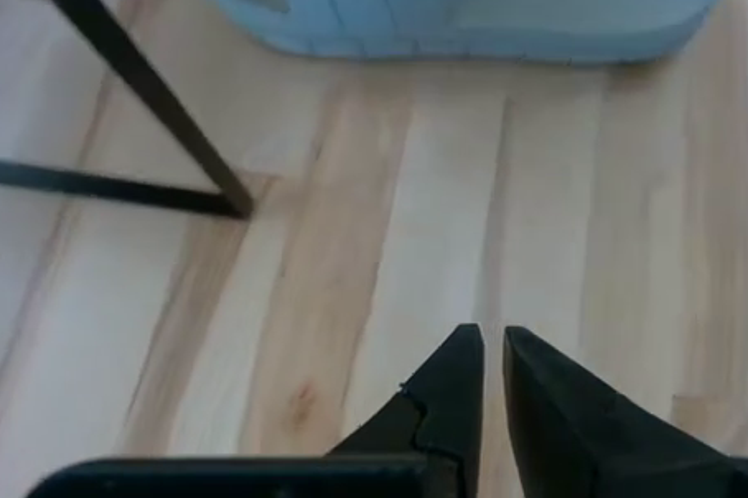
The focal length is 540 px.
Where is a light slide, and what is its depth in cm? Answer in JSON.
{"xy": [465, 4], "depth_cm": 26.0}
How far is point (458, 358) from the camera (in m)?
0.088
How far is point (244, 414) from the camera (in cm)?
21.5
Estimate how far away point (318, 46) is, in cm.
25.3
